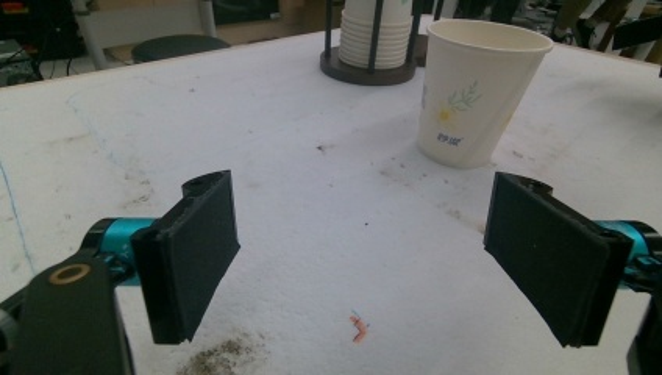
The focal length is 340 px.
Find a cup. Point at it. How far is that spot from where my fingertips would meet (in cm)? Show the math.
Where the fingertips would meet: pixel (361, 206), depth ≈ 11.2 cm
Cup: pixel (486, 55), depth ≈ 18.0 cm
Forward = object depth − fingertip depth = 18.0 − 11.2 = 6.8 cm
Right of the fingertips ≈ 7.3 cm
Down from the fingertips ≈ -7.7 cm
Straight-line distance = √(forward² + right² + down²) = √(6.8² + 7.3² + (-7.7)²) = 12.6 cm
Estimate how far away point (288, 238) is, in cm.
17.0
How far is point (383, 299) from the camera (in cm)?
14.4
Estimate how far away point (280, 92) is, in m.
0.320
